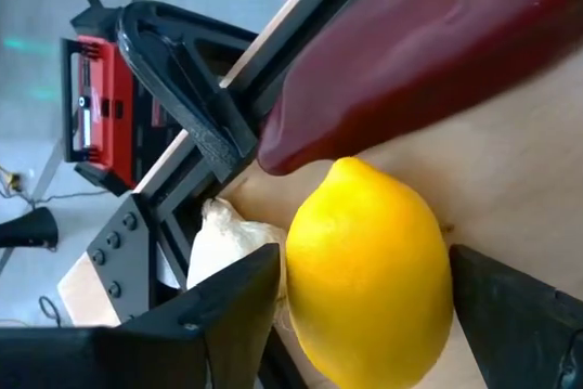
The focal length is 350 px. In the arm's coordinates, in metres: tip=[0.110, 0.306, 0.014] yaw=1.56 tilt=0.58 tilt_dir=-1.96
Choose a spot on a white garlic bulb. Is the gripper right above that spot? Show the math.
White garlic bulb: pixel (230, 243)
Where the gripper would land: (368, 258)
Offset right in the picture ≈ -0.047 m
Offset up in the picture ≈ 0.000 m
Picture right, in the arm's axes = (cos(yaw), sin(yaw)) = (cos(1.56), sin(1.56)) = (0.011, 1.000)
Picture up, in the arm's axes = (-sin(yaw), cos(yaw)) = (-1.000, 0.011)
Move = offset right × picture right + offset up × picture up = -0.047 × (0.011, 1.000) + 0.000 × (-1.000, 0.011) = (-0.001, -0.047) m
New position = tip + move = (0.110, 0.306) + (-0.001, -0.047) = (0.109, 0.259) m
Distance to move = √((-0.001)² + (-0.047)²) = 0.047 m
Lined up (within 0.02 m)? 0.047 ≥ 0.02, so no
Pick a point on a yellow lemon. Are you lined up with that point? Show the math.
Yellow lemon: pixel (359, 243)
Where the gripper would land: (368, 258)
Offset right in the picture ≈ 0.005 m, ignoring height (the point only appears left of the landing spot because of the viewpoint)
Offset up in the picture ≈ 0.009 m
Picture right, in the arm's axes = (cos(yaw), sin(yaw)) = (cos(1.56), sin(1.56)) = (0.011, 1.000)
Picture up, in the arm's axes = (-sin(yaw), cos(yaw)) = (-1.000, 0.011)
Move = offset right × picture right + offset up × picture up = 0.005 × (0.011, 1.000) + 0.009 × (-1.000, 0.011) = (-0.009, 0.005) m
New position = tip + move = (0.110, 0.306) + (-0.009, 0.005) = (0.101, 0.311) m
Distance to move = √((-0.009)² + 0.005²) = 0.010 m
Lined up (within 0.02 m)? 0.010 < 0.02, so yes
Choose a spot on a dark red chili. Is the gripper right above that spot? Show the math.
Dark red chili: pixel (420, 64)
Where the gripper would land: (368, 258)
Offset right in the picture ≈ 0.018 m
Offset up in the picture ≈ 0.053 m
Picture right, in the arm's axes = (cos(yaw), sin(yaw)) = (cos(1.56), sin(1.56)) = (0.011, 1.000)
Picture up, in the arm's axes = (-sin(yaw), cos(yaw)) = (-1.000, 0.011)
Move = offset right × picture right + offset up × picture up = 0.018 × (0.011, 1.000) + 0.053 × (-1.000, 0.011) = (-0.053, 0.019) m
New position = tip + move = (0.110, 0.306) + (-0.053, 0.019) = (0.057, 0.325) m
Distance to move = √((-0.053)² + 0.019²) = 0.056 m
Lined up (within 0.02 m)? 0.056 ≥ 0.02, so no
